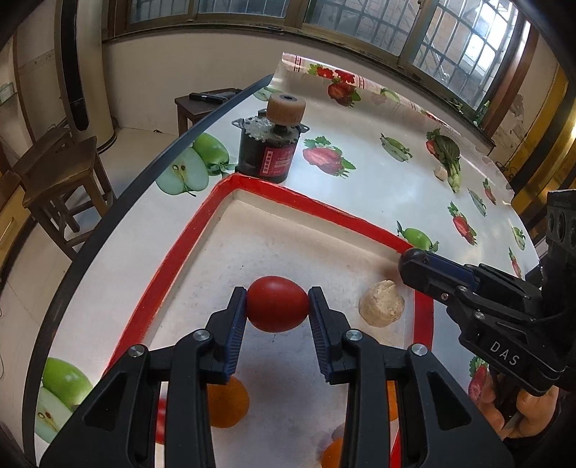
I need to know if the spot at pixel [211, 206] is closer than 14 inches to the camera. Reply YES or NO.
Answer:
YES
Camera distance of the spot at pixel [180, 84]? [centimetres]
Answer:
110.0
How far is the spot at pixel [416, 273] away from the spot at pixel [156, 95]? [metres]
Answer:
1.742
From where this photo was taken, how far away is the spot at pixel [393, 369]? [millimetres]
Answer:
61
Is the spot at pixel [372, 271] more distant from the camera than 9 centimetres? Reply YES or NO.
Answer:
YES
